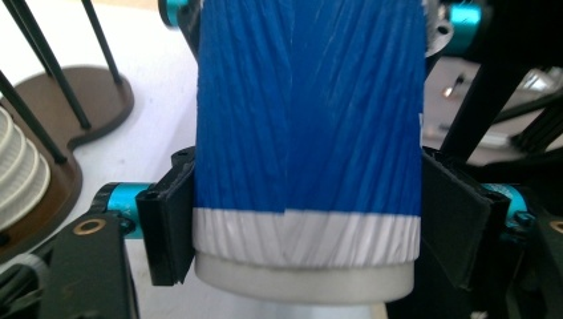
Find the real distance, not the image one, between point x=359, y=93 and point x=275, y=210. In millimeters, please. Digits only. 33
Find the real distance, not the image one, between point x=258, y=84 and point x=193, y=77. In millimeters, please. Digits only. 280
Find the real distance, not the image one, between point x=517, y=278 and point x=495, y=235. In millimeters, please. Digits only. 10
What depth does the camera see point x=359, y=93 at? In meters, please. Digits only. 0.065
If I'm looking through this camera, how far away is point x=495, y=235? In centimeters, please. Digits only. 6.8
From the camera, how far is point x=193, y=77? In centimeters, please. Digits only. 32.0
